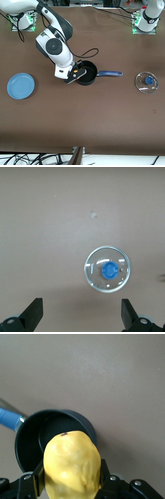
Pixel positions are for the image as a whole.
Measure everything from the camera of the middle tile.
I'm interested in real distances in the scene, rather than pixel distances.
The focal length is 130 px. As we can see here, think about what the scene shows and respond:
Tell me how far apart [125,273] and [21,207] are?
46.1 centimetres

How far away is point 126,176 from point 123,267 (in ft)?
1.162

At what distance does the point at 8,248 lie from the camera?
0.502m

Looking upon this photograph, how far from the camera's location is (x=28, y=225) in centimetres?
50.4

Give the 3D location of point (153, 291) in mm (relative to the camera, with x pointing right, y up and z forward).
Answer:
(272, -161, 492)

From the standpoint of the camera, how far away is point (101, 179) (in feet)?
1.670

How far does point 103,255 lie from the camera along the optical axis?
0.498 metres

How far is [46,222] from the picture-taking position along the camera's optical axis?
504 mm

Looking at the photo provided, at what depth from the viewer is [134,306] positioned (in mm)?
491

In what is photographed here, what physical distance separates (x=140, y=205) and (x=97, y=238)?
0.705 feet

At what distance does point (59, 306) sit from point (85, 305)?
95 millimetres

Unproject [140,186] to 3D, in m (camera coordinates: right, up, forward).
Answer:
(0.227, 0.249, 0.507)

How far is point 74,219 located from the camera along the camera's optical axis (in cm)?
50.4

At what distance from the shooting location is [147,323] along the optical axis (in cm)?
9.7
